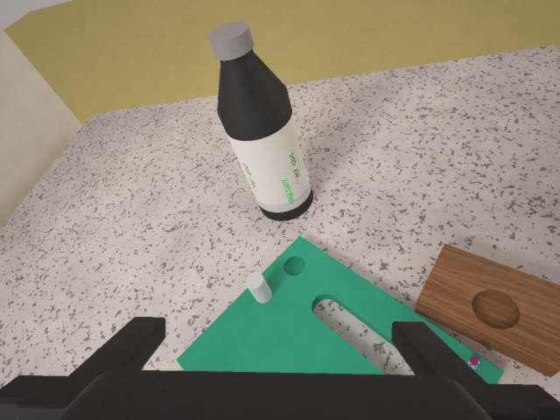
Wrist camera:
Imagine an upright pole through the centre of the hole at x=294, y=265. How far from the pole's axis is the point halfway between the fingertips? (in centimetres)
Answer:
~10.5 cm
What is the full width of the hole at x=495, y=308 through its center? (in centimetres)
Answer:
~2.8 cm
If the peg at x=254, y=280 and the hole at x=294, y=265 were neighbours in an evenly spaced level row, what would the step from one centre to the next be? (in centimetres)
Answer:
~3.8 cm
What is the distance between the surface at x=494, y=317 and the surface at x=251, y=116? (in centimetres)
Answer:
~22.7 cm
